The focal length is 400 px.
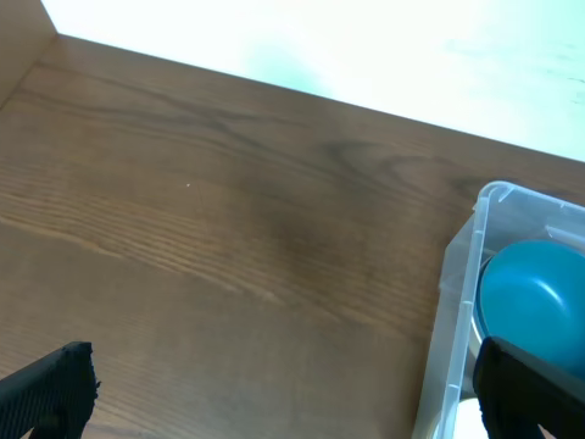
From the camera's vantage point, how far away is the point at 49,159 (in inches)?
22.42

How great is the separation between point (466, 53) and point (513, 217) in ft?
0.750

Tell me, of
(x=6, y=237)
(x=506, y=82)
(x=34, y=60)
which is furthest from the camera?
(x=34, y=60)

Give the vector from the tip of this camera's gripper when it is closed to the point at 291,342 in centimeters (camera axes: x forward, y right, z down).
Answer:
(39.5, 0.4, 11.8)

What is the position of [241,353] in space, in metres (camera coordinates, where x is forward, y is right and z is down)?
(0.479, -0.062, 0.163)

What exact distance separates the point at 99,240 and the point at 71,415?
48.5 cm

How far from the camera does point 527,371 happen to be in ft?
0.243

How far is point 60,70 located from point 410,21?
0.556 meters

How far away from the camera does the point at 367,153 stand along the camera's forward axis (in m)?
0.624

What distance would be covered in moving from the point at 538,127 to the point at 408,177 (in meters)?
0.211

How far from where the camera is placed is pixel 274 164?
60.0cm

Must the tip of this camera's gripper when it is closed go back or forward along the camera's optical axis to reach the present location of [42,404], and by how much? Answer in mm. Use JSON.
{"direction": "back", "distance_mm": 17}

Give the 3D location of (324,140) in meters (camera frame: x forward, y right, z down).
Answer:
(0.626, 0.050, -0.124)

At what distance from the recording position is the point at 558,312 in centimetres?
49.2

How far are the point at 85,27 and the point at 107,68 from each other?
83 millimetres

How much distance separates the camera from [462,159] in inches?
25.04

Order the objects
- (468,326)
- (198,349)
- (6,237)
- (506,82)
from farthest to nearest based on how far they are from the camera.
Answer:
(506,82) → (6,237) → (198,349) → (468,326)

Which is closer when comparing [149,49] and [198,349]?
[198,349]

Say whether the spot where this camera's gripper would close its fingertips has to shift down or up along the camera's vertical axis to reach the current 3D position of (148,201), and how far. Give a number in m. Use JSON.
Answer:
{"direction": "up", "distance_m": 0.059}

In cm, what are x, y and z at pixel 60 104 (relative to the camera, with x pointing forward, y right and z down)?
(61.3, -37.1, -18.4)

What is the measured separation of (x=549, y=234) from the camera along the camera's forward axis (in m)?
0.483

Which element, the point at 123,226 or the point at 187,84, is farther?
the point at 187,84

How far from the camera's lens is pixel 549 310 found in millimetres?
496

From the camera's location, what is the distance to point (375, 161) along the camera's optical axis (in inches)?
24.35

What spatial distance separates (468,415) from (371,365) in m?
0.119

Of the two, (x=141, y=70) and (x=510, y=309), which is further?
(x=141, y=70)

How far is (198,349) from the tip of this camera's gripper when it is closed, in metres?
0.416
